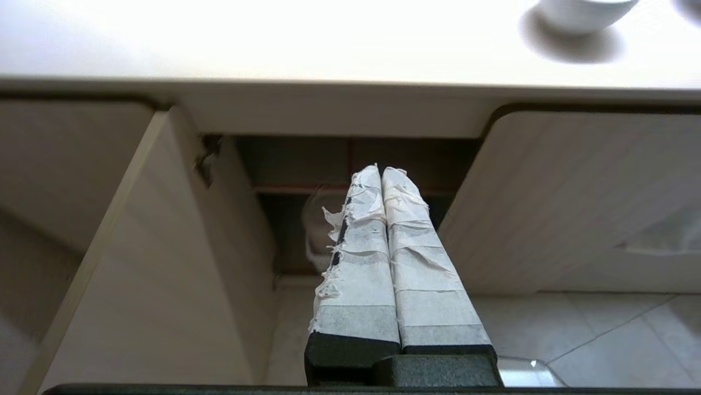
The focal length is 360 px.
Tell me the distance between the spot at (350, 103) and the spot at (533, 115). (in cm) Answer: 22.2 centimeters
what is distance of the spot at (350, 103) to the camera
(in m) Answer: 0.418 meters
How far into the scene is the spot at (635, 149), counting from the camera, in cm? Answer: 48.7 centimeters
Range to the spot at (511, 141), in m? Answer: 0.475 meters
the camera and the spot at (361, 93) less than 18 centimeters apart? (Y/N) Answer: N
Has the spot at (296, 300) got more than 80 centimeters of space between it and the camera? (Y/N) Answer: Y
